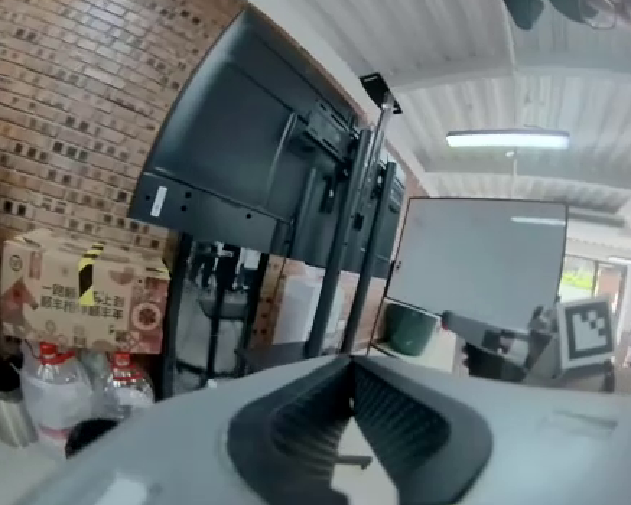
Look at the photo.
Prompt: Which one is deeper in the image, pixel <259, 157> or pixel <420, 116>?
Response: Pixel <420, 116>

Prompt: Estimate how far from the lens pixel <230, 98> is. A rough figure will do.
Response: Roughly 45 cm

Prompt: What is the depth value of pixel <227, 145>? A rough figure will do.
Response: Roughly 47 cm

